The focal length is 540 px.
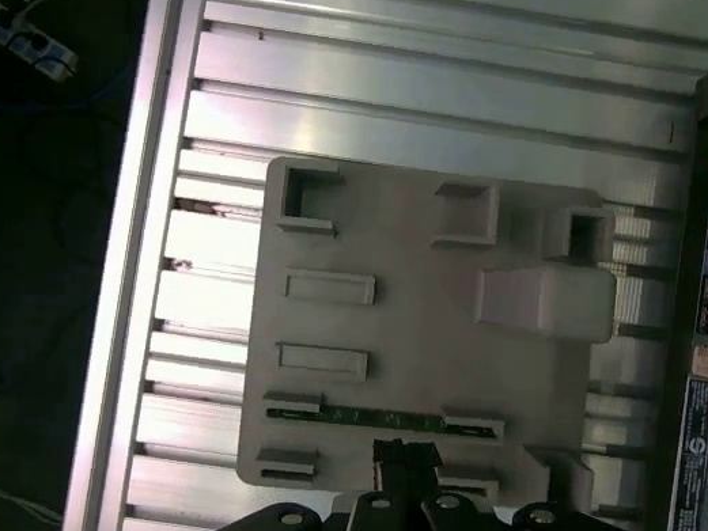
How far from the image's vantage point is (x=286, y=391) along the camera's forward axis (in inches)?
13.23

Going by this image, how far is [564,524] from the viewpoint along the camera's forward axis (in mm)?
112

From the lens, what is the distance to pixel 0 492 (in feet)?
3.734

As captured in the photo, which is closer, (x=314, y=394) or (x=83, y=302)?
(x=314, y=394)

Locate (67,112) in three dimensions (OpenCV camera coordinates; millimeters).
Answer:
(-610, -328, 1153)

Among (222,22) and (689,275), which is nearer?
(689,275)

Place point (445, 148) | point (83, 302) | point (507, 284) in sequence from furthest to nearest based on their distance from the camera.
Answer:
point (83, 302) > point (445, 148) > point (507, 284)

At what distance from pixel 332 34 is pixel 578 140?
177mm

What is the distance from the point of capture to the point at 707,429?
0.325 meters

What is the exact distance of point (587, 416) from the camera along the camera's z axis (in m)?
0.345

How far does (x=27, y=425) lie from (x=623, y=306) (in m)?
1.205

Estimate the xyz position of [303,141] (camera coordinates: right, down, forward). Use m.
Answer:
(-0.032, -0.081, 0.351)

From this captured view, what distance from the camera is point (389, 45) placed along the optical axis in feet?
1.156

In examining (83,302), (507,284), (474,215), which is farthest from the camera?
(83,302)

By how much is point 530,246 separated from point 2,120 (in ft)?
4.008

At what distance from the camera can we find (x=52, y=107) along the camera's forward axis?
115.4 cm

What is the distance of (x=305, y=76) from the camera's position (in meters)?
0.353

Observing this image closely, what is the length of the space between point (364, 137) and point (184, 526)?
0.276m

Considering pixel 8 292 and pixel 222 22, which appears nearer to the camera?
pixel 222 22

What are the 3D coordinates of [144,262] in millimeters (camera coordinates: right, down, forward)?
(-134, -2, 350)

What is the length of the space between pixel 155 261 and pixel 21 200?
3.255 ft

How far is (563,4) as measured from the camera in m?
0.351

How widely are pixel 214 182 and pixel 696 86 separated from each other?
0.318 m
